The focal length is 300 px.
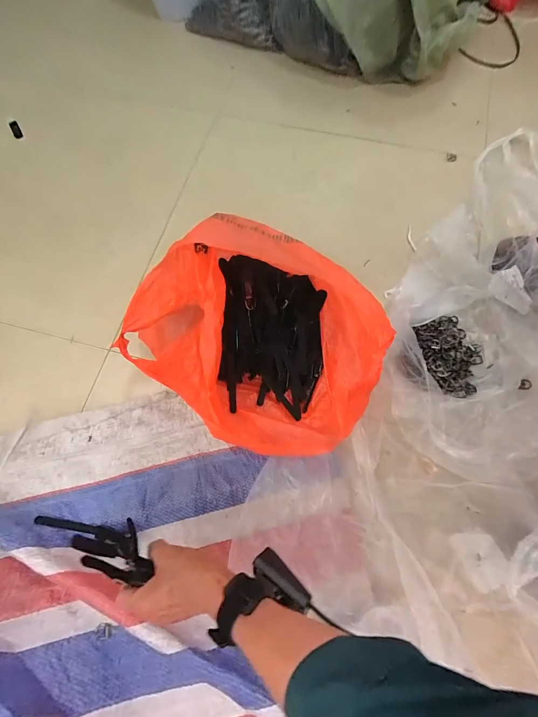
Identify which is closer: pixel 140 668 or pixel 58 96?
pixel 140 668

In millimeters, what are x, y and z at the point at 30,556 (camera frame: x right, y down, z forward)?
(-312, 258, 392)

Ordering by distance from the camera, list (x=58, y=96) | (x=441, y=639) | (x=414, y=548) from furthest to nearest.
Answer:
(x=58, y=96) → (x=414, y=548) → (x=441, y=639)

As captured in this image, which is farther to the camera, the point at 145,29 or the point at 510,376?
the point at 145,29

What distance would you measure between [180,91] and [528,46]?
0.895 m

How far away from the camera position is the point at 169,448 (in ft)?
1.529

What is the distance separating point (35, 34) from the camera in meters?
0.758

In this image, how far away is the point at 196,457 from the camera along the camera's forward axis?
46.2 centimetres

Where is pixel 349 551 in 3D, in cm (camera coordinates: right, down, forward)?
(10.9, 26.0, 40.5)

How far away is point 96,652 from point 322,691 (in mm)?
355

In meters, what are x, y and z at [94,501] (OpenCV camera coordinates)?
(-0.259, 0.211, 0.445)

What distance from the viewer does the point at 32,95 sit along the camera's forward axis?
82.9 centimetres

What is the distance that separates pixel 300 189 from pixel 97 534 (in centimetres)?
76.1

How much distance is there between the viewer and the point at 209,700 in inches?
14.79

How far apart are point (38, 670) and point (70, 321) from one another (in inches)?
19.25

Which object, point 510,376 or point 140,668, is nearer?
point 140,668

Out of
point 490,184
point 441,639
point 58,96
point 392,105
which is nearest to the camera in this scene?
point 441,639

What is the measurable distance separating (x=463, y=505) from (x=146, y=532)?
0.457 meters

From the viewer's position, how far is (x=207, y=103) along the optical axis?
0.794 metres

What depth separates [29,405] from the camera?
504 millimetres

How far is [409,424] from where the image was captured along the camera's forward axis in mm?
466

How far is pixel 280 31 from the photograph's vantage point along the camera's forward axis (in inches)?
29.36

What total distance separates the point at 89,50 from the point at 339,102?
677 mm
